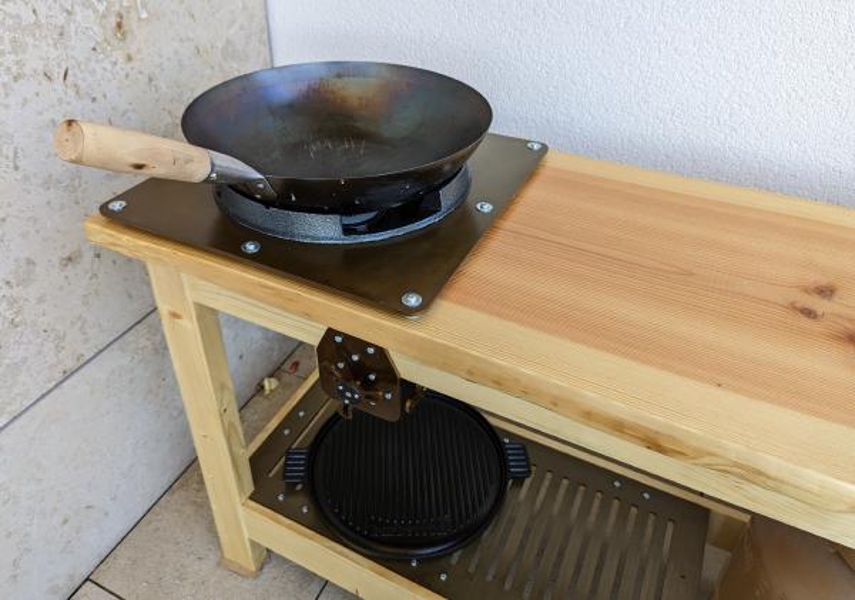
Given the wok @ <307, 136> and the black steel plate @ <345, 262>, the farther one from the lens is the wok.
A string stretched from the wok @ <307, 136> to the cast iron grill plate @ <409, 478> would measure 57.4 centimeters.
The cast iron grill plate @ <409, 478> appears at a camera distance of 137.2 centimeters.
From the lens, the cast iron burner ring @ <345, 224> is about 97.3 centimeters away.
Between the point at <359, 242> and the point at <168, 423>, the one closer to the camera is the point at <359, 242>.
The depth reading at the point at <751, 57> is 113.7 centimeters.
